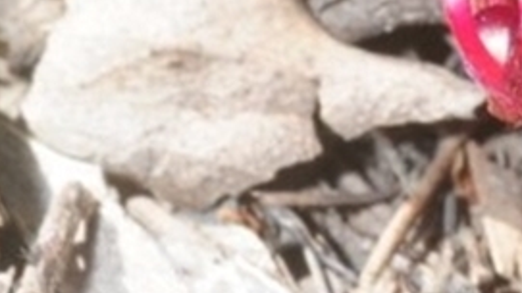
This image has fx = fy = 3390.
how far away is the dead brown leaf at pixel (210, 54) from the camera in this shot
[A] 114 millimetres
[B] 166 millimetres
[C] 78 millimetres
[B] 166 millimetres

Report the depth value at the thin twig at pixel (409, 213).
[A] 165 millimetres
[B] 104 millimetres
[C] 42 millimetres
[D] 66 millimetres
[A] 165 millimetres

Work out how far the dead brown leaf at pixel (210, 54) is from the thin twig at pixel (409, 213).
12 millimetres

